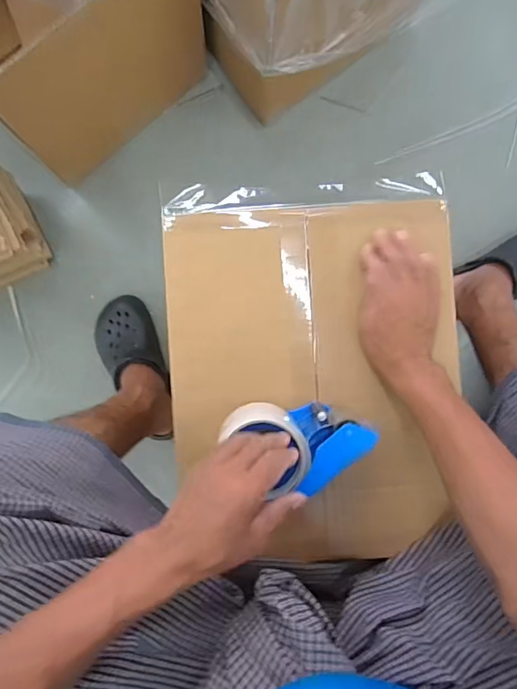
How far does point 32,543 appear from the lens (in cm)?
39.9

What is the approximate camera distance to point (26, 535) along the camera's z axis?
1.303ft

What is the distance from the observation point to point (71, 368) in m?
0.820

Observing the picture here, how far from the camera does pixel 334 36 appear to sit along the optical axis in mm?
658

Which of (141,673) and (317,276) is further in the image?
(317,276)

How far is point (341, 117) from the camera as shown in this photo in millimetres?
838

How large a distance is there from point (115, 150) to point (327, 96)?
0.375m

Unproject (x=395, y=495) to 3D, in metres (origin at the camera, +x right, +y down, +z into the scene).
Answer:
(0.153, 0.169, 0.530)

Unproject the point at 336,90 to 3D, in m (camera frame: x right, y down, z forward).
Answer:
(0.135, -0.439, 0.820)

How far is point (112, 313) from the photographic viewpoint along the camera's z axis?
0.793 metres

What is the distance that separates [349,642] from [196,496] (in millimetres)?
204

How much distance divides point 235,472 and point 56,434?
9.75 inches

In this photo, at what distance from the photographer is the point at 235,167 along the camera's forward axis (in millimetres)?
819

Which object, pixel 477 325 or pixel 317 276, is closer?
pixel 317 276

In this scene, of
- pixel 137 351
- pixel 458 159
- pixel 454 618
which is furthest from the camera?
pixel 458 159

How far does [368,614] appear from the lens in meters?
0.449

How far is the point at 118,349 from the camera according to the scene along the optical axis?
0.782 metres

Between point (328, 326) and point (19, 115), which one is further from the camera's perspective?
point (19, 115)

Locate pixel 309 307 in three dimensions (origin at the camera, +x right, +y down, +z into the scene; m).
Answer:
(0.056, -0.041, 0.525)

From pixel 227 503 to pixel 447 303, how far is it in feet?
1.061

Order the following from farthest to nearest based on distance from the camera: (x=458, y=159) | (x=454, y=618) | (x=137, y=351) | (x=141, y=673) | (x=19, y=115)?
(x=458, y=159)
(x=137, y=351)
(x=19, y=115)
(x=454, y=618)
(x=141, y=673)

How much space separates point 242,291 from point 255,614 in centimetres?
31.6

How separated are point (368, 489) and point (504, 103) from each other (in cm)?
71.3
